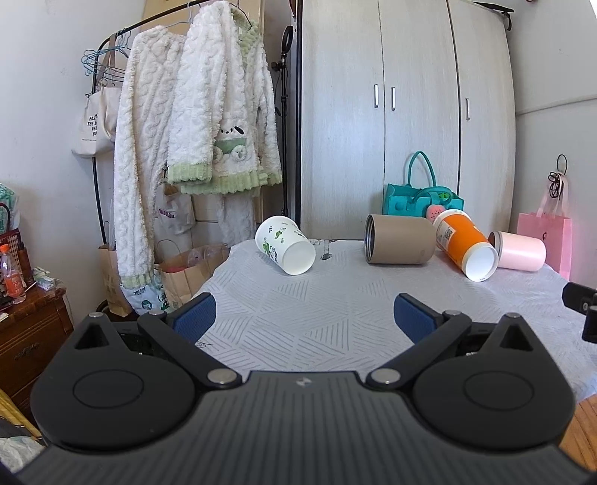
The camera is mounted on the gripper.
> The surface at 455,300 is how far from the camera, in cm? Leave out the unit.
30.6
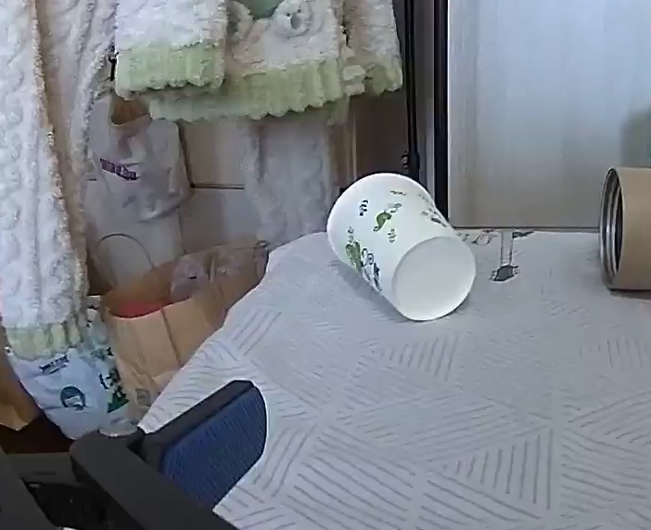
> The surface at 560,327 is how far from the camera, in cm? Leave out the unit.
36.6
